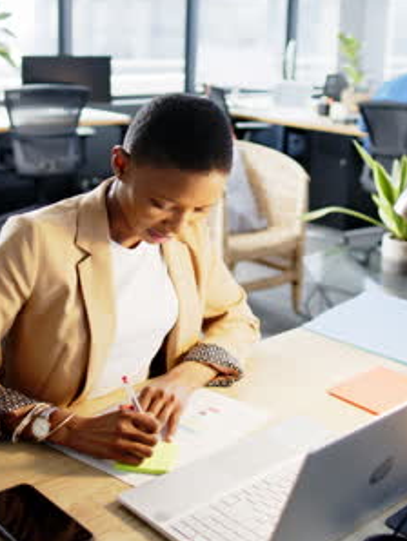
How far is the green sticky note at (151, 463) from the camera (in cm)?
111.3
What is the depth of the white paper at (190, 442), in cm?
122.7
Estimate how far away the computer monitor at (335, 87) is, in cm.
639.1
